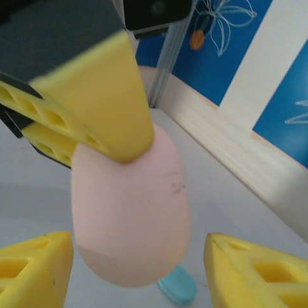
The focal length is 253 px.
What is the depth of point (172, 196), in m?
0.083
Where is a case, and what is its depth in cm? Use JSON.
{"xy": [129, 218], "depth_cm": 8.0}
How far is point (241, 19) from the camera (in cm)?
66.0
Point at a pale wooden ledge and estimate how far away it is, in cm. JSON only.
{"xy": [239, 147], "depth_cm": 68.8}
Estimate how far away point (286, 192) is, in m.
0.592
